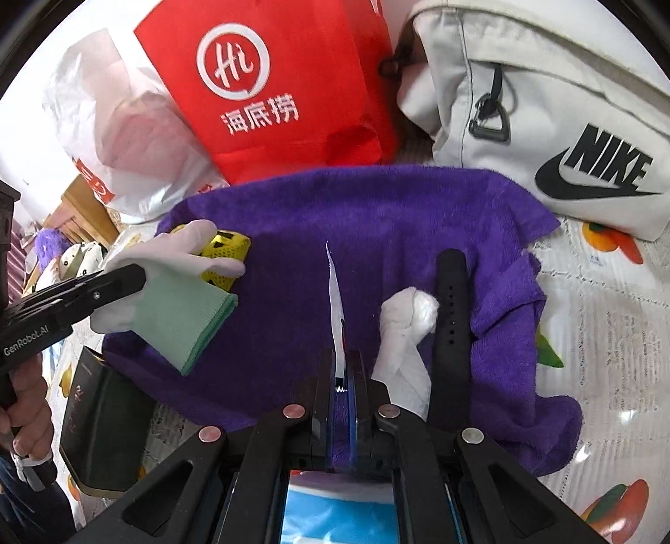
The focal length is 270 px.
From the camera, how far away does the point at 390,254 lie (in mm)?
195

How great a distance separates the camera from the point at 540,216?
15.7cm

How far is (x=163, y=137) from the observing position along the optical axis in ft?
0.889

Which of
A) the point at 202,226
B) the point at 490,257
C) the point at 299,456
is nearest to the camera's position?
the point at 299,456

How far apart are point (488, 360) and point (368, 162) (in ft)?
0.657

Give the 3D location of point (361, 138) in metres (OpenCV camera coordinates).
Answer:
(0.024, -0.121, 0.222)

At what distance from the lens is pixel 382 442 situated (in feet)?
0.203

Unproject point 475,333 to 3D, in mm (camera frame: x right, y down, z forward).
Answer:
(78, 33, 133)

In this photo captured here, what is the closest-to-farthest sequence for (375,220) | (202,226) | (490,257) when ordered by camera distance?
(490,257)
(202,226)
(375,220)

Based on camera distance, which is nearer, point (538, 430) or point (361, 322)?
point (538, 430)

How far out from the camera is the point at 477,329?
0.431 feet

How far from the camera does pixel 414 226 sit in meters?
0.204

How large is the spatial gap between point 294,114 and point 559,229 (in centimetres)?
26.0

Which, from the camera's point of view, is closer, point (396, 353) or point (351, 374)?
point (351, 374)

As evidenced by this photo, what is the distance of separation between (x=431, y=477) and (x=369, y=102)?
24.1cm

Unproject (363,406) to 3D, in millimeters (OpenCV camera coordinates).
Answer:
(8, 40, 73)

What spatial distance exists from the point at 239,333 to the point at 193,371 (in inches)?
2.02

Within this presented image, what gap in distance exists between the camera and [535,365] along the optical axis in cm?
9.9

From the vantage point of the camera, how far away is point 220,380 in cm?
17.3

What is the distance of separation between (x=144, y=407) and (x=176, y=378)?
0.044 m

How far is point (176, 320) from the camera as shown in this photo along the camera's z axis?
164 millimetres

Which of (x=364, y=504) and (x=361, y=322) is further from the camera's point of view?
(x=361, y=322)

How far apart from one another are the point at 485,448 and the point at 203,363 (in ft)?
0.649
